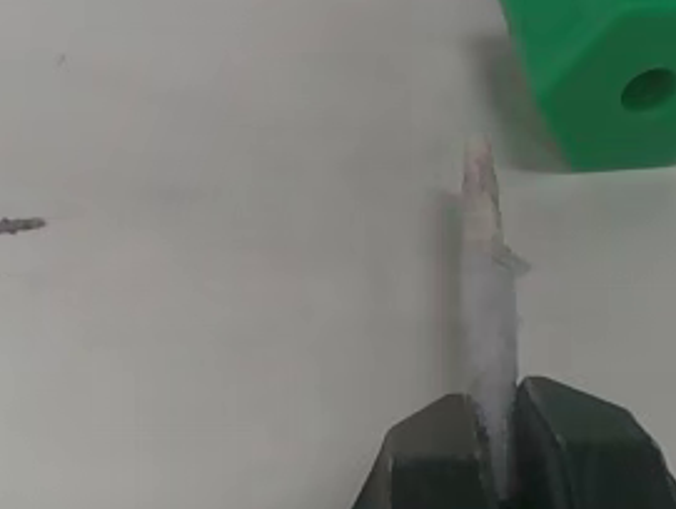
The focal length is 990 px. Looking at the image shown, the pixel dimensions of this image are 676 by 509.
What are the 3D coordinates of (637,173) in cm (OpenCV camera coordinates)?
(4.1, -1.1, 13.2)

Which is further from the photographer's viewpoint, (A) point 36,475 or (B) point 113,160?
(B) point 113,160

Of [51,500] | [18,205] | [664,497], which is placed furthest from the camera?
[18,205]

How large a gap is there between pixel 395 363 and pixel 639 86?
0.051m

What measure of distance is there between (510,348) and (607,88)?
0.037 m

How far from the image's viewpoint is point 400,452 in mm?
85

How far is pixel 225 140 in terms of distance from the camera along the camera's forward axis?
0.133m

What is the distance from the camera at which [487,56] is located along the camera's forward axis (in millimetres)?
146

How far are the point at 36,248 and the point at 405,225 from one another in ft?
0.147

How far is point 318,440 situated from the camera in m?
0.105

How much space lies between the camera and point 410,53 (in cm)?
14.6

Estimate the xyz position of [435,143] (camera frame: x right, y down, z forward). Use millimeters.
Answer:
(13, -15, 134)

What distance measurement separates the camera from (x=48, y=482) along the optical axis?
102 mm

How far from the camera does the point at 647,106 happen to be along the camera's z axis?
12.7 centimetres

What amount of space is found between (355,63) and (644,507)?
3.54 inches

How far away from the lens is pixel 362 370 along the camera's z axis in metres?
0.110

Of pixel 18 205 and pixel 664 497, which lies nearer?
pixel 664 497

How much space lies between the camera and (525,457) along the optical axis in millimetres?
85

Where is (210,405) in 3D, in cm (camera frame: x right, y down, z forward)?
(-1.4, 1.6, 10.7)

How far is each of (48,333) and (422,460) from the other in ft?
0.166

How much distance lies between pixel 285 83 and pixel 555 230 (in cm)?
4.3

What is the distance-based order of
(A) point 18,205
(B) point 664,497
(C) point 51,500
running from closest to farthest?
1. (B) point 664,497
2. (C) point 51,500
3. (A) point 18,205

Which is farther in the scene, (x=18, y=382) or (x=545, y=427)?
(x=18, y=382)
